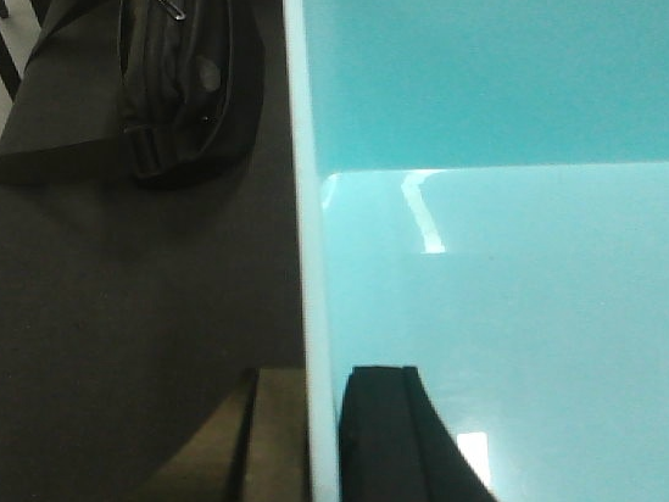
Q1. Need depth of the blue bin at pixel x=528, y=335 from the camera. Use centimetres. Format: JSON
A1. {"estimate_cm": 21.0}

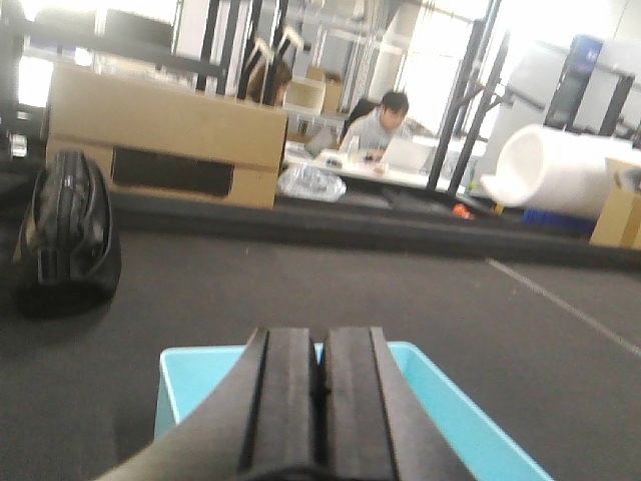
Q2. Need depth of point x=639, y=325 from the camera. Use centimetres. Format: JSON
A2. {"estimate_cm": 113.8}

